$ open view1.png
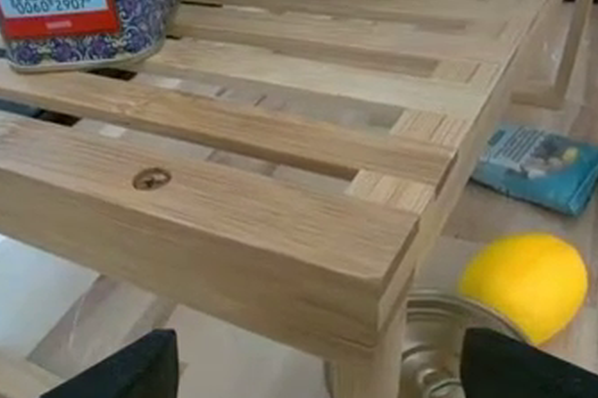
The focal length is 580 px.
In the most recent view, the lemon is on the right.
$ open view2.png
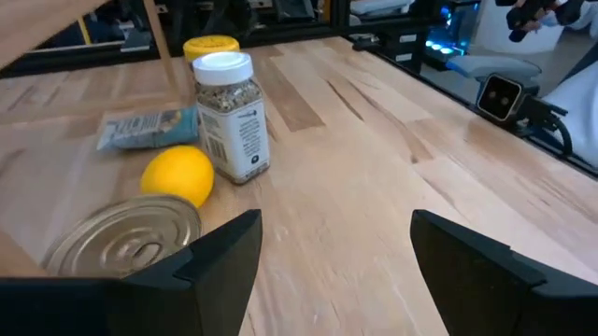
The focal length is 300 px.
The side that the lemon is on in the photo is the left.
